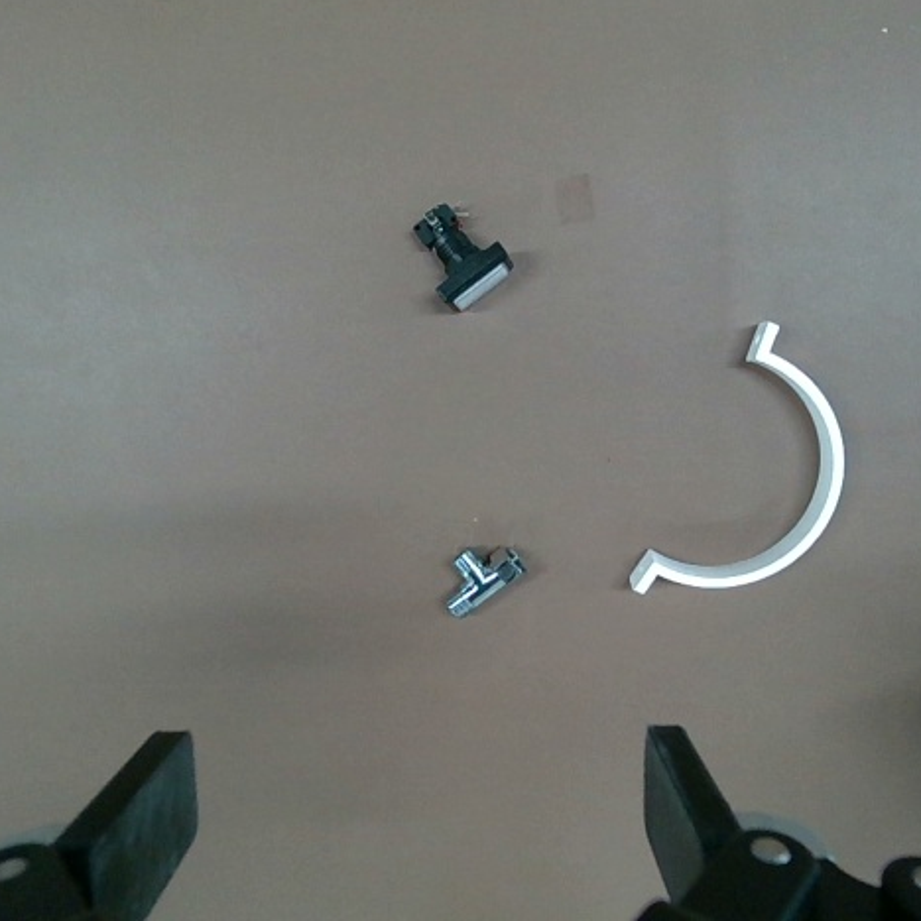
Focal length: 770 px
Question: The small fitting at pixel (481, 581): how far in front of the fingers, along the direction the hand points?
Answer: I'd say 13.6 inches.

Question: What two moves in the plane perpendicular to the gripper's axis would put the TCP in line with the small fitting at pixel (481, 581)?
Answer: The gripper should go 0.6 inches right and 2.0 inches down.

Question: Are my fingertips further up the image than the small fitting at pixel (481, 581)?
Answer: No.

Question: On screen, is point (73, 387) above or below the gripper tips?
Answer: Point (73, 387) appears above the gripper tips in the photo.

